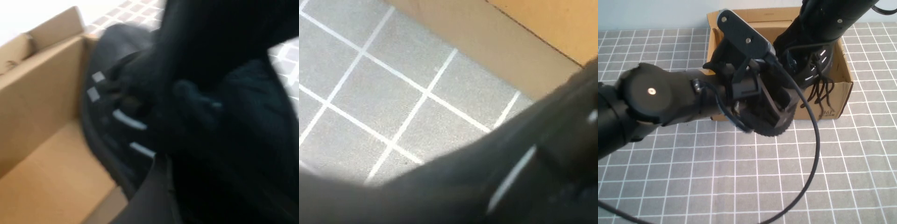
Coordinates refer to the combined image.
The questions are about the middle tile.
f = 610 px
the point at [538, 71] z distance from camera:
31.3 cm
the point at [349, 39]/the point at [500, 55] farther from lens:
The point at [349, 39]
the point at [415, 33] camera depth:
39.7 cm
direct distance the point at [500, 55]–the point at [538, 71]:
2.9 cm
